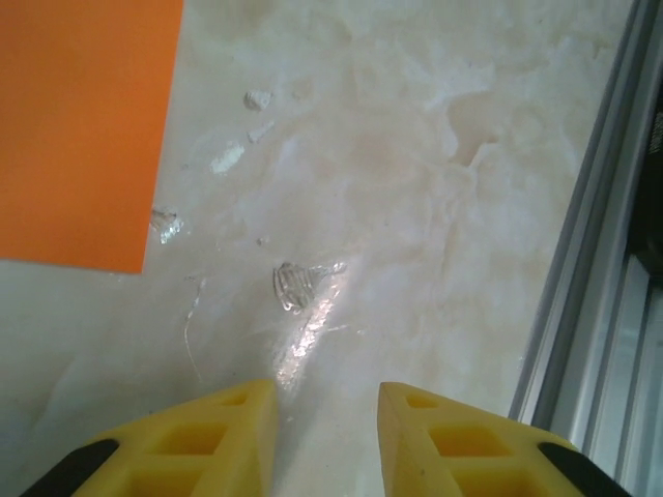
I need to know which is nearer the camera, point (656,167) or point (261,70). Point (261,70).
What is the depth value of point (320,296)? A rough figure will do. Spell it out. One hundred twenty-five millimetres.
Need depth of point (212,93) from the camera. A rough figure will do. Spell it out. One hundred seventeen millimetres.
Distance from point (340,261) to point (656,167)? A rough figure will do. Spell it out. Two hundred thirty-five millimetres.
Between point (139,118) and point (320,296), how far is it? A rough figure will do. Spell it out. Seventy millimetres.
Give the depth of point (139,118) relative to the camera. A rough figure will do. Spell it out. One hundred five millimetres.
